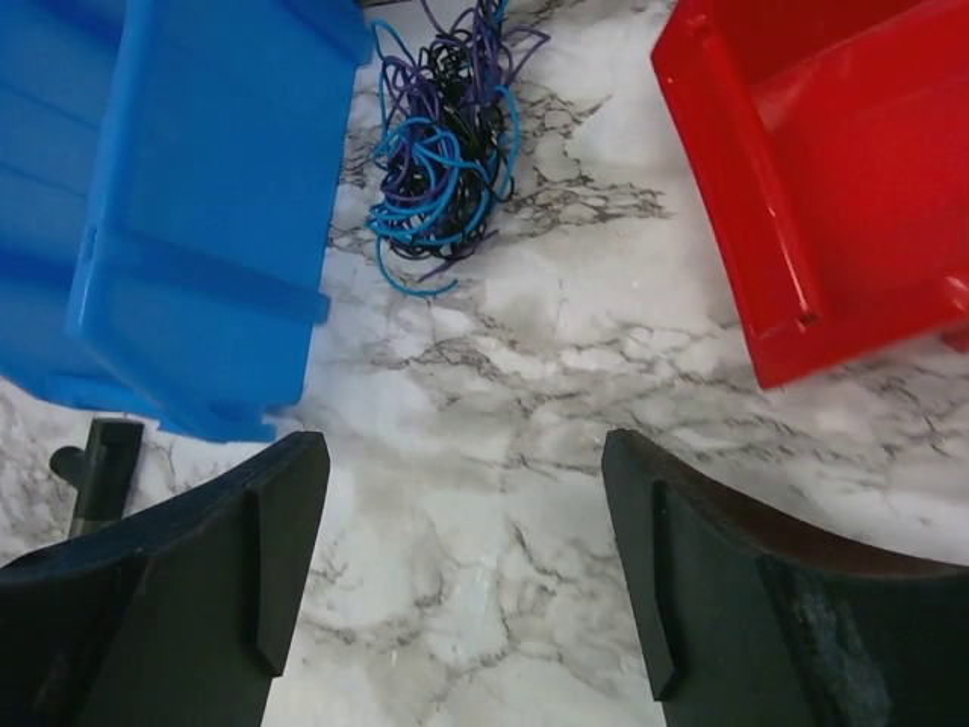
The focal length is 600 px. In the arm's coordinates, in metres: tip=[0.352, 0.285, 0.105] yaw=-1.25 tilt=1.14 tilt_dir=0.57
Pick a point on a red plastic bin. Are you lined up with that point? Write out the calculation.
Red plastic bin: pixel (819, 109)
Spot straight below the gripper: (583, 458)
Gap right in the picture ≈ 0.091 m
Gap up in the picture ≈ 0.112 m
Picture right, in the arm's axes = (cos(yaw), sin(yaw)) = (cos(-1.25), sin(-1.25)) = (0.315, -0.949)
Picture up, in the arm's axes = (-sin(yaw), cos(yaw)) = (0.949, 0.315)
Move = gap right * picture right + gap up * picture up = 0.091 * (0.315, -0.949) + 0.112 * (0.949, 0.315) = (0.135, -0.051) m
Goal = tip + move = (0.352, 0.285) + (0.135, -0.051) = (0.487, 0.234) m
Length of the move = sqrt(0.135^2 + (-0.051)^2) = 0.144 m
Lined up (within 0.02 m)? 0.144 >= 0.02, so no
